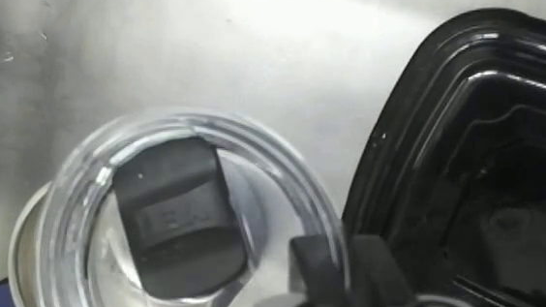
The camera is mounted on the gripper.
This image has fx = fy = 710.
Which is at less depth: the point at (403, 107) or the point at (94, 120)? In this photo, of the point at (403, 107) and the point at (94, 120), the one closer to the camera is the point at (403, 107).
How far does the camera sit from the point at (99, 83)? The estimated depth of the point at (99, 83) from the camera is 38.2 centimetres.
Tell me how far into the scene the point at (125, 12) sits, measured from the camera. The scene depth at the point at (125, 12) is 37.2 centimetres.
Tell me the distance from the viewpoint to the point at (309, 15). Relative to the camera, the point at (309, 15) sits at a depth of 35.1 centimetres.
Distance from the point at (94, 120) to the point at (125, 12)? Measured point to point, the point at (125, 12) and the point at (94, 120) are 6.1 centimetres apart.
Does the gap between the lens and the point at (387, 200) exceed 70 centimetres? Return a boolean. false
For this image, determine the depth of the point at (193, 41). The point at (193, 41) has a depth from the camera of 36.7 centimetres.
